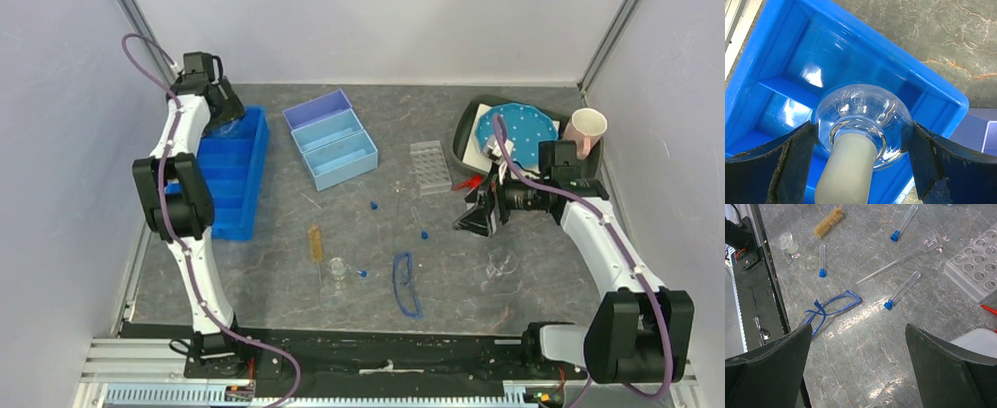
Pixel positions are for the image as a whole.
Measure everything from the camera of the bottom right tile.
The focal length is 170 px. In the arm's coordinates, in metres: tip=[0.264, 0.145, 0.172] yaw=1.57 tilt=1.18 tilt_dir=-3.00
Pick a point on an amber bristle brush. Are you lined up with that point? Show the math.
Amber bristle brush: pixel (828, 222)
Going straight down, the gripper lands at: (888, 342)
Offset right in the image ≈ -0.122 m
Offset up in the image ≈ 0.281 m
Image right, in the arm's axes = (cos(yaw), sin(yaw)) = (cos(1.57), sin(1.57)) = (0.001, 1.000)
Image up, in the arm's axes = (-sin(yaw), cos(yaw)) = (-1.000, 0.001)
Move = offset right × image right + offset up × image up = -0.122 × (0.001, 1.000) + 0.281 × (-1.000, 0.001) = (-0.281, -0.122) m
Goal = tip + move = (0.264, 0.145) + (-0.281, -0.122) = (-0.017, 0.023) m
Length of the move = √((-0.281)² + (-0.122)²) = 0.306 m
Lined up (within 0.02 m)? 0.306 ≥ 0.02, so no
